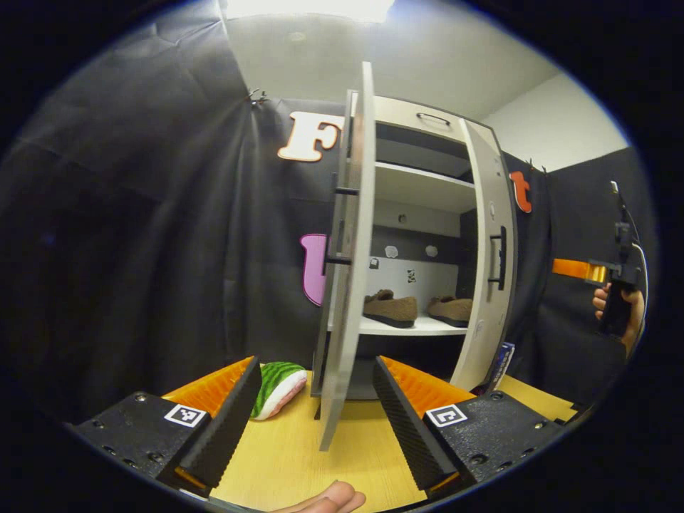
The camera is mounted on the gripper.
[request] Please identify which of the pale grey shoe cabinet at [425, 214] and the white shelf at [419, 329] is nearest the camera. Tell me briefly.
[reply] The white shelf, it seems.
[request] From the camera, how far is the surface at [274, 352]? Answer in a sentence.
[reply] Its depth is about 30.6 in.
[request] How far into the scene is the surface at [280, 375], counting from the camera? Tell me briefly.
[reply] Roughly 19.8 in from the viewpoint.
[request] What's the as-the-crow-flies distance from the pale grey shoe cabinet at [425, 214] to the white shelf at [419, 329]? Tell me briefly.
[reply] Just about 18.5 in.
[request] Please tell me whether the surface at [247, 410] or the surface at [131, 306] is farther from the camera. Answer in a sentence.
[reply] The surface at [131, 306] is further.
